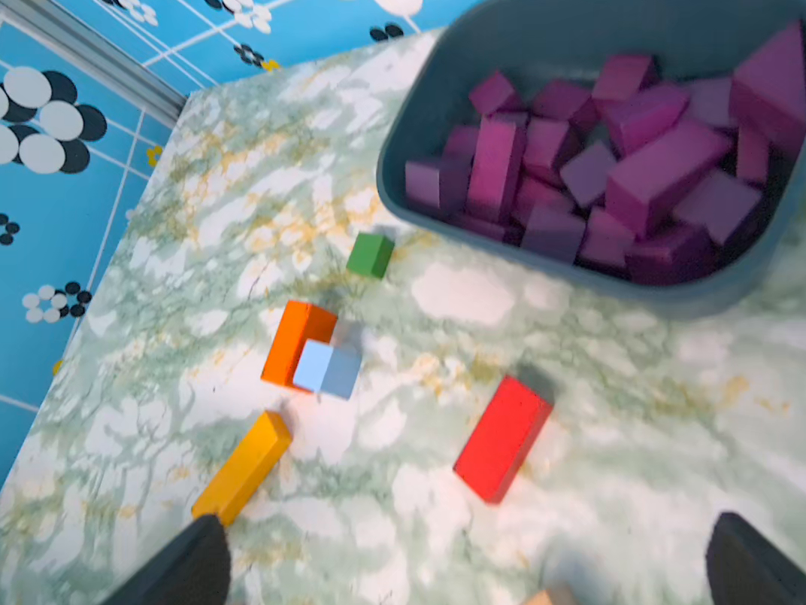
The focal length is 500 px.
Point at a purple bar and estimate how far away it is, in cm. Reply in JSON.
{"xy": [638, 119], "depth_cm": 27.6}
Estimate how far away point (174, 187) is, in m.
0.623
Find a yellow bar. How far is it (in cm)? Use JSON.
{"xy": [253, 460], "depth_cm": 35.8}
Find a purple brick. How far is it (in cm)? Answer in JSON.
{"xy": [663, 168], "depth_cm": 25.5}
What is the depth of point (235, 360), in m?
0.433
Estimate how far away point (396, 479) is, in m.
0.313
